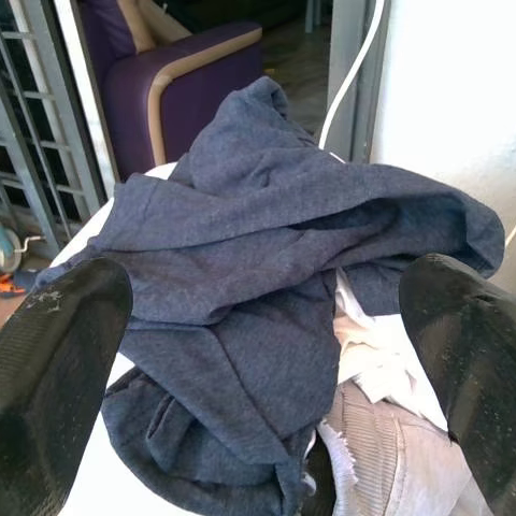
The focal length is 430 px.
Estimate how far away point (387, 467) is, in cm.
19.9
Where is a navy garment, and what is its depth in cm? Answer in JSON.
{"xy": [270, 247], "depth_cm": 20.4}
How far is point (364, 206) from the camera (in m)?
0.202
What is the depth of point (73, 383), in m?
0.070
